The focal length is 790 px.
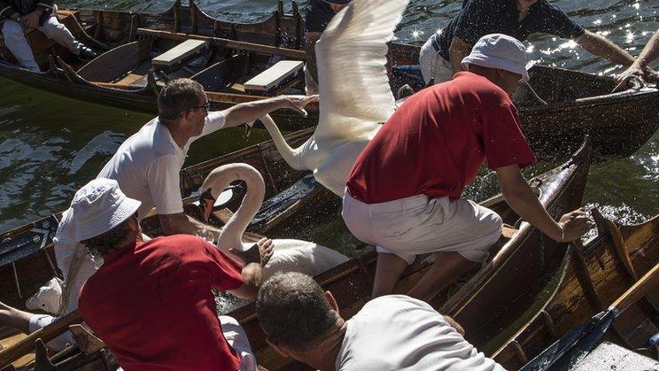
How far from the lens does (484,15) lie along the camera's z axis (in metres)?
7.89

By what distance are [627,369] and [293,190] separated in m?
4.36

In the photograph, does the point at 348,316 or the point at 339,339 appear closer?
the point at 339,339

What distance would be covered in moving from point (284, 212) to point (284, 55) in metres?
4.02

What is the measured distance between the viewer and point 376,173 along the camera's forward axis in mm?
5078

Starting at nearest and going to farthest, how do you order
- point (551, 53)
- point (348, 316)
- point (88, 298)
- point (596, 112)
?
point (88, 298)
point (348, 316)
point (596, 112)
point (551, 53)

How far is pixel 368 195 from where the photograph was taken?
202 inches

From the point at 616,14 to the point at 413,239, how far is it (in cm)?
885

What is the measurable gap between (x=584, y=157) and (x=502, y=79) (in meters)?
2.04

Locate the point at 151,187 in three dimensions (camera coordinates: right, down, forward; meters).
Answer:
(-1.34, 0.01, 6.00)

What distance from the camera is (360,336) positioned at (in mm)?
3270

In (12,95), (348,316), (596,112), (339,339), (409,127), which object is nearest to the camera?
(339,339)

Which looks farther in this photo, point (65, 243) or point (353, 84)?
point (353, 84)

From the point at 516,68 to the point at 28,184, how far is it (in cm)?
846

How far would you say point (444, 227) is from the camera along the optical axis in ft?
17.6

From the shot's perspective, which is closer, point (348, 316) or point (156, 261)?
point (156, 261)

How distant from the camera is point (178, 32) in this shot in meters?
12.8

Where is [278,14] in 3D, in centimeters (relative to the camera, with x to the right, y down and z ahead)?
(-75, -253, 1174)

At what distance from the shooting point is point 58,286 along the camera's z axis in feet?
20.6

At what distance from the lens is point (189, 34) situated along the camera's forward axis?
41.1 ft

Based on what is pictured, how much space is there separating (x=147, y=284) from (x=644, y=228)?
3872 millimetres

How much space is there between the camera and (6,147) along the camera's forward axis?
41.2 feet

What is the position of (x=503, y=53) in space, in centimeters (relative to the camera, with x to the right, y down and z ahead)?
(113, -85, 508)
